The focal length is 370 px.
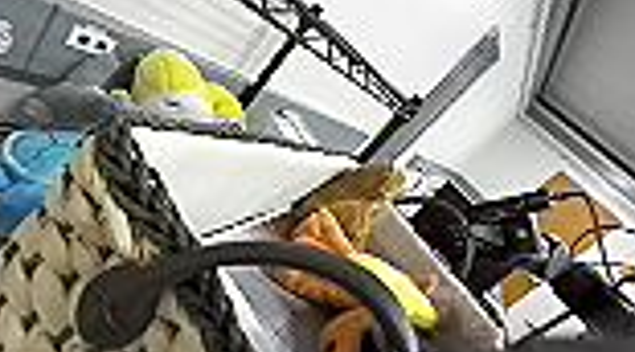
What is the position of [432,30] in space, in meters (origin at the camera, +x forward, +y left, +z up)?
(1.336, -0.416, 0.528)

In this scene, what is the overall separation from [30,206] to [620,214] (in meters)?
4.519

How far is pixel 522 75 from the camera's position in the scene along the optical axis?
266.8 cm

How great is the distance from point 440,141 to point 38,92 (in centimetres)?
244.5

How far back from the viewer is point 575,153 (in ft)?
12.235

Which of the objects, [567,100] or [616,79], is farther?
[567,100]

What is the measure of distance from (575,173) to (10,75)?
4.442m

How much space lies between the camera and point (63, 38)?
0.530 m

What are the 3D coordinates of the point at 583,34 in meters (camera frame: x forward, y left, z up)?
(2.530, -1.841, 0.978)

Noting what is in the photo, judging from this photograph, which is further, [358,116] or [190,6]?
[358,116]

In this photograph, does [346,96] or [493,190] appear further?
[493,190]

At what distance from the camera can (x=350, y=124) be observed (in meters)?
1.481

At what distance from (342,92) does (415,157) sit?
1357mm

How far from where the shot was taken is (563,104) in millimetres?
3789

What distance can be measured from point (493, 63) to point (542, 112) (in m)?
2.391

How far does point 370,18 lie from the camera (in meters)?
1.059

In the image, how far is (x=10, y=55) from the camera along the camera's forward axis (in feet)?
1.676

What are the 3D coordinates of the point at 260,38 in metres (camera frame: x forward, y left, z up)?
(0.845, 0.131, 0.314)

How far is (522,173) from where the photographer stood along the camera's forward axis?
3.880 meters

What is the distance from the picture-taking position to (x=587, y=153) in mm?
3687

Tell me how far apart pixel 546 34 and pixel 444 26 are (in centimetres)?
129.6

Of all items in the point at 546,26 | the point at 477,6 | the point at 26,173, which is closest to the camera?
the point at 26,173

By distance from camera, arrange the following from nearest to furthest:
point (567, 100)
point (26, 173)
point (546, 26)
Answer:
point (26, 173), point (546, 26), point (567, 100)
